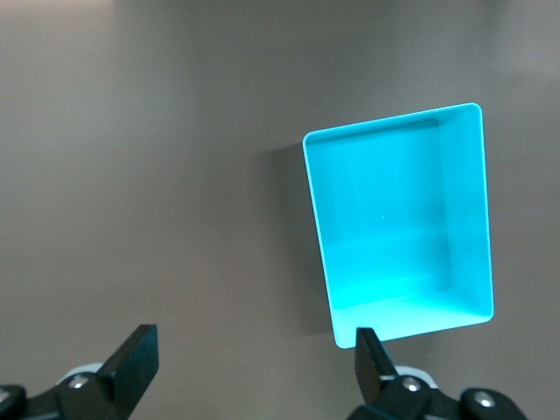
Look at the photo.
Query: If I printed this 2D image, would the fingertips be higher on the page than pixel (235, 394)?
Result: yes
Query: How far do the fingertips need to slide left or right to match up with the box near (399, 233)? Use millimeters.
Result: right by 206
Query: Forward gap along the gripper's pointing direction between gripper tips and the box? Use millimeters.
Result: 386
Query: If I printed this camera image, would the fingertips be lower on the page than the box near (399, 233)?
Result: yes
